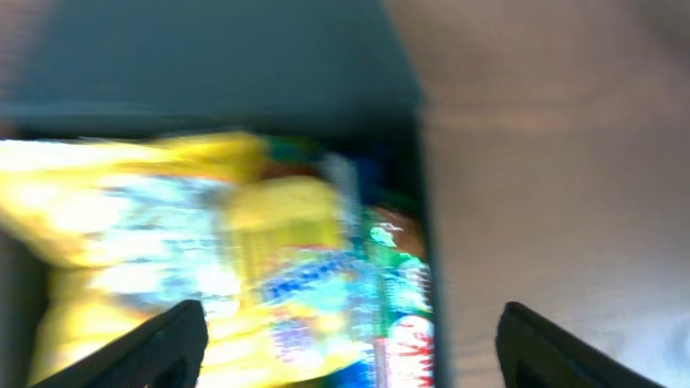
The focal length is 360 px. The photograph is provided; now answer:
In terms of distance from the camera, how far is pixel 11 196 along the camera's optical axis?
5.83 inches

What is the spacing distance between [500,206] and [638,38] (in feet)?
0.77

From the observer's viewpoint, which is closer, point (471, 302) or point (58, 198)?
point (58, 198)

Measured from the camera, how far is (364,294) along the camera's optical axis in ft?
0.60

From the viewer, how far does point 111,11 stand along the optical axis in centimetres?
19.7

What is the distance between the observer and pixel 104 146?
6.27 inches

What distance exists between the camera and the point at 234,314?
16.8cm

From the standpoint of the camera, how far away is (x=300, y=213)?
172mm

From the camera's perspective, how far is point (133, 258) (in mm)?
167

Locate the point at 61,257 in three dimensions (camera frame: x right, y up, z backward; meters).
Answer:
(-0.134, -0.030, -0.169)

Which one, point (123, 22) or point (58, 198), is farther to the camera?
point (123, 22)

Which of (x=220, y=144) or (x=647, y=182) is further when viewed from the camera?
(x=647, y=182)

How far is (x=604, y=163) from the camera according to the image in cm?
31.0

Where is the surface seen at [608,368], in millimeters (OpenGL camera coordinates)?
(45, -30, -60)

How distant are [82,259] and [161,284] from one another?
1.59 inches

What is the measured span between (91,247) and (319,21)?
0.570 feet

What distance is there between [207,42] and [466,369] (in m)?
0.27

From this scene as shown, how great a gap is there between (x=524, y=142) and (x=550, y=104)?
0.05 meters

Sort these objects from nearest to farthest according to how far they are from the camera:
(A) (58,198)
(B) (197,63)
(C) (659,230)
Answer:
(A) (58,198) → (B) (197,63) → (C) (659,230)

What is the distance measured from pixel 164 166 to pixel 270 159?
5.1 cm

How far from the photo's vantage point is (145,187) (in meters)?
0.16

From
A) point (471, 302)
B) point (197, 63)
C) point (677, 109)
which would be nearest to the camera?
point (197, 63)

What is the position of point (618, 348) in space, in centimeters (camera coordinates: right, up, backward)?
(22.3, -12.6, -28.7)
